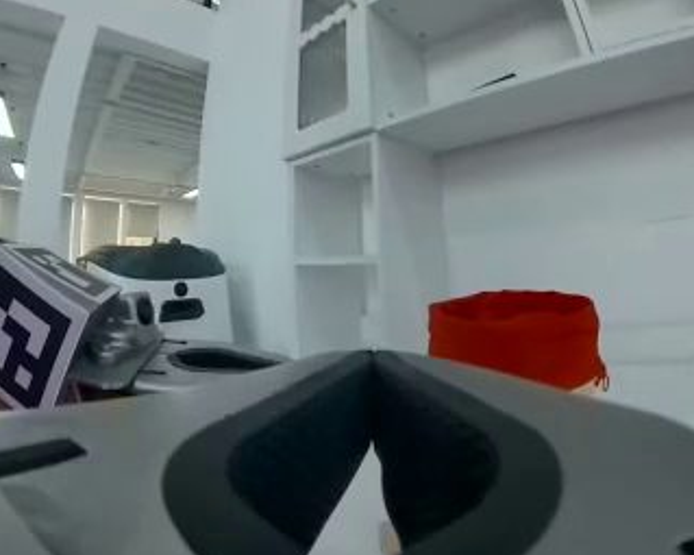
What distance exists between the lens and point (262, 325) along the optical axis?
1344mm

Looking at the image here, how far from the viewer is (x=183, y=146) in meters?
3.49

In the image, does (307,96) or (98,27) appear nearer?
(307,96)

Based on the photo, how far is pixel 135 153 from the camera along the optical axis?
142.04 inches

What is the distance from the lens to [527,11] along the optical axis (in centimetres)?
49.4

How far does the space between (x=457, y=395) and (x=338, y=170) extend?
0.75 m

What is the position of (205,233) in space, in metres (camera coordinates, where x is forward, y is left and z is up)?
(1.724, 0.765, 0.208)

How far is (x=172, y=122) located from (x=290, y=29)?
279.2 cm

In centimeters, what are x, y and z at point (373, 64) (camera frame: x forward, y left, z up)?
(55.3, -4.6, 41.6)

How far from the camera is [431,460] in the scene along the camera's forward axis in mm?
91

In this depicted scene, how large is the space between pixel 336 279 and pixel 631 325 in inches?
25.38

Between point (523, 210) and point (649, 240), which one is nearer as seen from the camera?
point (649, 240)

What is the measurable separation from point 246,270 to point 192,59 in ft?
4.92

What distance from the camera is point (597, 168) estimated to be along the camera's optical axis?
48.1 cm

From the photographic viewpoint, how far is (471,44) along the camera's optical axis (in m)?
0.60

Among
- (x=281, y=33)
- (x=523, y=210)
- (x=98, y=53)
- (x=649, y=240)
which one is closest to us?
(x=649, y=240)

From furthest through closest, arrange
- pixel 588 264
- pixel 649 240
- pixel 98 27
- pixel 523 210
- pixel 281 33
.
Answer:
pixel 98 27 → pixel 281 33 → pixel 523 210 → pixel 588 264 → pixel 649 240

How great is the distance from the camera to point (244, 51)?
1.41 metres

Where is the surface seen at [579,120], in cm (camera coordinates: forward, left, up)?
(48.3, -44.6, 27.6)

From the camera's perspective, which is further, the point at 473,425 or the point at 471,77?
the point at 471,77

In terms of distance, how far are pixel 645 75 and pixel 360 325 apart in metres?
0.82

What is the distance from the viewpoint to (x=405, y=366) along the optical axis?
0.11 metres

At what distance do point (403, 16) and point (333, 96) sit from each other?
0.26 meters
